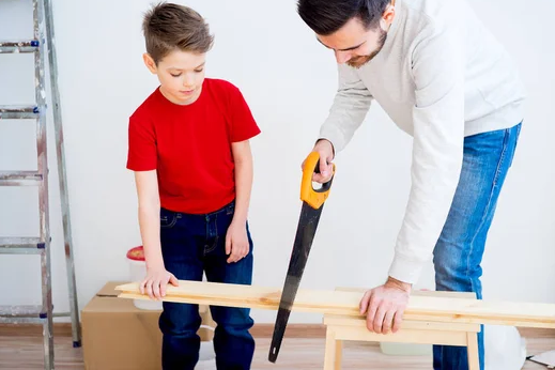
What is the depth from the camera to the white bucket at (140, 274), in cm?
238.7
